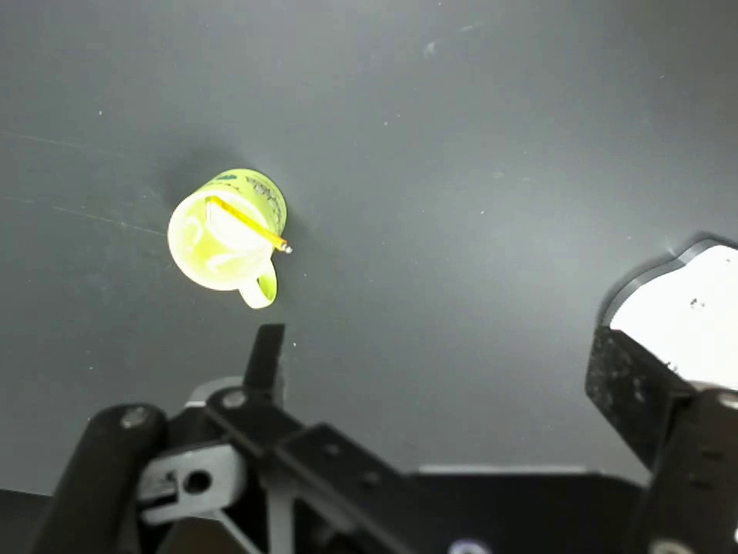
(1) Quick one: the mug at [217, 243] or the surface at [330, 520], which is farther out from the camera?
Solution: the mug at [217, 243]
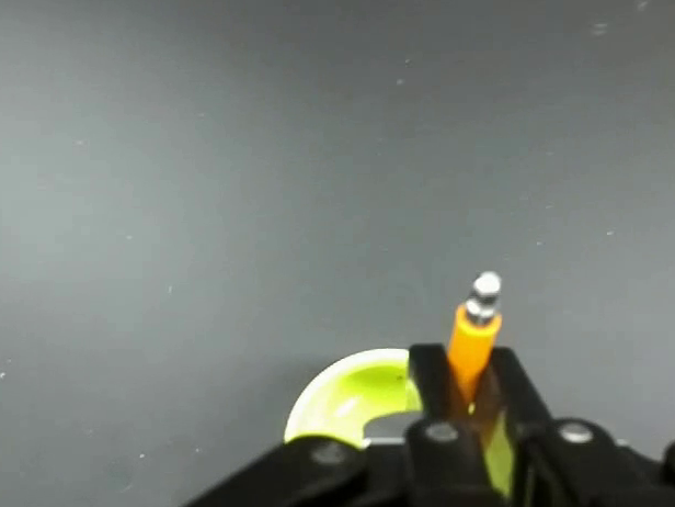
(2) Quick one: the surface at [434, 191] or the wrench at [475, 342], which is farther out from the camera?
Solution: the surface at [434, 191]
